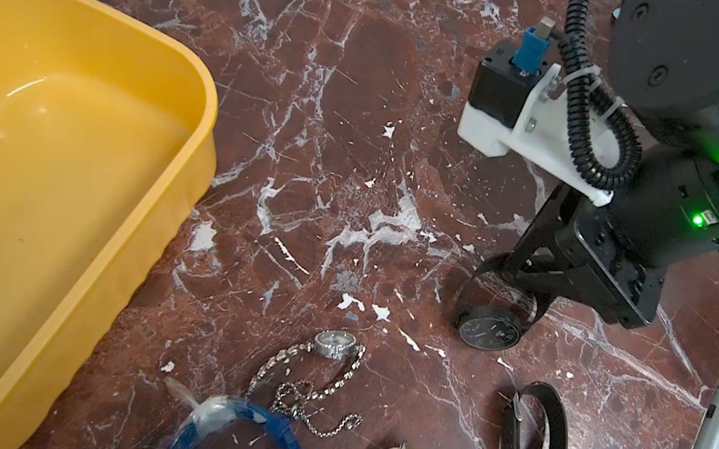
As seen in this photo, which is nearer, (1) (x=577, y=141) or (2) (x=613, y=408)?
(1) (x=577, y=141)

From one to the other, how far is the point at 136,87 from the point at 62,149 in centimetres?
5.9

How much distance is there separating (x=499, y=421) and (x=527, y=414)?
20 millimetres

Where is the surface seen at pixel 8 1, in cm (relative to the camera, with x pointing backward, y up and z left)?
(-29.2, 11.9, 19.9)

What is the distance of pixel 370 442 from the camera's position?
25.0 centimetres

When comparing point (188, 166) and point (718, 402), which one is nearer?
point (188, 166)

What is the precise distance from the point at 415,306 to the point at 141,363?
0.541 ft

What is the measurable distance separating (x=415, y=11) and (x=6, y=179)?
337 millimetres

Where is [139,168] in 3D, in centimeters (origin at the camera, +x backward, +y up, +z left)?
(-31.0, 3.2, 14.0)

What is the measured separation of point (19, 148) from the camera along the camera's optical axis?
30.6 centimetres

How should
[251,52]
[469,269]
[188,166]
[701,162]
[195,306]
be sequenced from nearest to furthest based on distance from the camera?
[701,162], [188,166], [195,306], [469,269], [251,52]

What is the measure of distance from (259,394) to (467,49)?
331mm

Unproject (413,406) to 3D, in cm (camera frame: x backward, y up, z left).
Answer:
(-26.1, -10.7, -3.4)

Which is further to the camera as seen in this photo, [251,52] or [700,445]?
[251,52]

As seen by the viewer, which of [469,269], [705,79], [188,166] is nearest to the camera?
[705,79]

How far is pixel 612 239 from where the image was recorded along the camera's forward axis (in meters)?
0.21

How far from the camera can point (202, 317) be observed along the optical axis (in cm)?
27.5

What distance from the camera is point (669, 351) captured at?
29.2 centimetres

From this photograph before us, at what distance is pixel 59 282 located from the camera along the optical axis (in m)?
0.27

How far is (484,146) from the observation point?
237 mm

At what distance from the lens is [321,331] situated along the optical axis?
27.7 cm

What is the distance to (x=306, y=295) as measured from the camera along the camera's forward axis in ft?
0.94

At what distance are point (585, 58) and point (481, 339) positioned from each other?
0.562 ft
